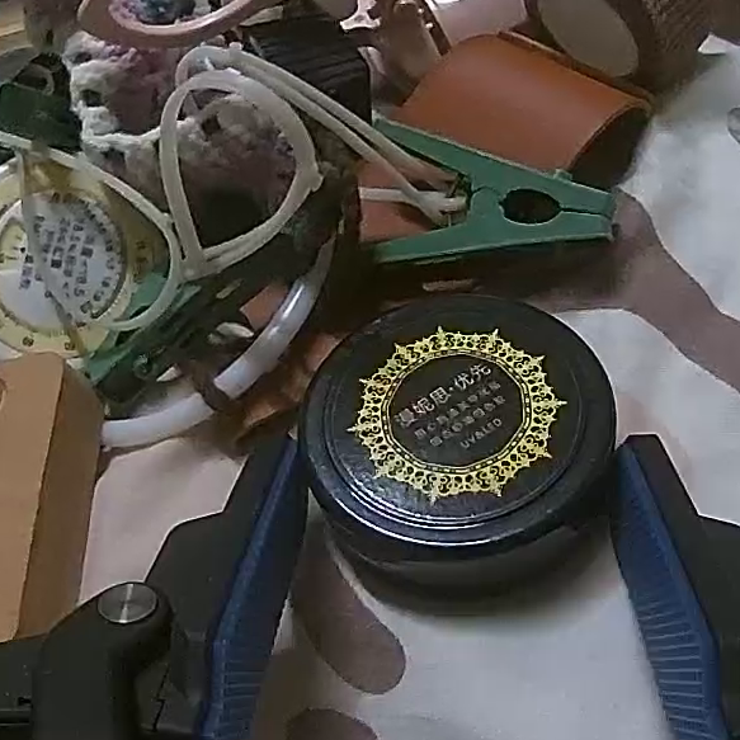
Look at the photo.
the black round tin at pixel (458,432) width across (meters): 0.046
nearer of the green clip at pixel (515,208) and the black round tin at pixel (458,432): black round tin
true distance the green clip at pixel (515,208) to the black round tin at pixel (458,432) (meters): 0.050
